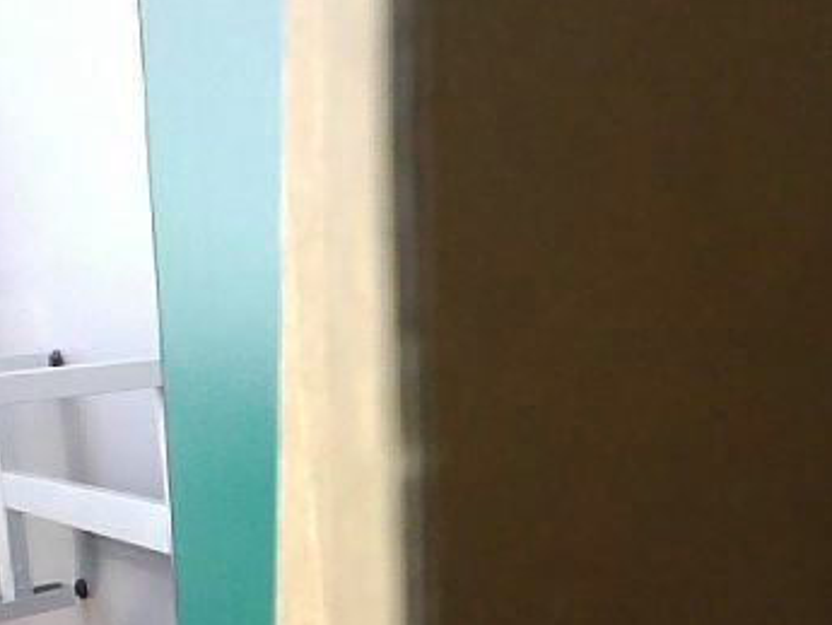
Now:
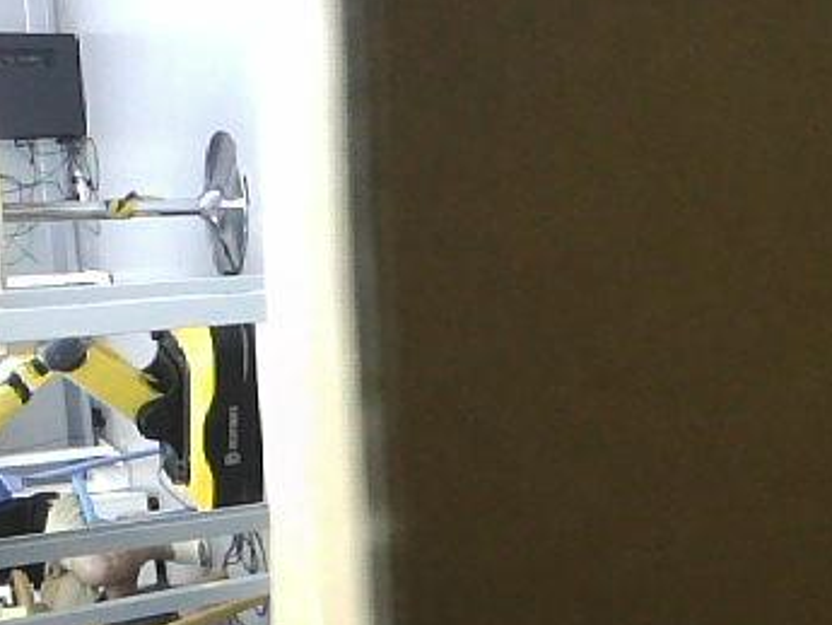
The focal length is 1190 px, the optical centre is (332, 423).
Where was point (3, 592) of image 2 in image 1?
out of view
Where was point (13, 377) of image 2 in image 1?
out of view
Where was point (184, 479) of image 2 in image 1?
out of view
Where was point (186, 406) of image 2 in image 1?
out of view
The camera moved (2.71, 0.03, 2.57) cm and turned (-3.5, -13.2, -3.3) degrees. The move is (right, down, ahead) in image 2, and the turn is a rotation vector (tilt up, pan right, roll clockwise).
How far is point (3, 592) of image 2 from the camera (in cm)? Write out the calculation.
In image 1: out of view, so can't triangulate
Depth by eye ≈ 368.4 cm
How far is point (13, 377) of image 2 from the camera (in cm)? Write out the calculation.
In image 1: out of view, so can't triangulate
Depth by eye ≈ 352.0 cm
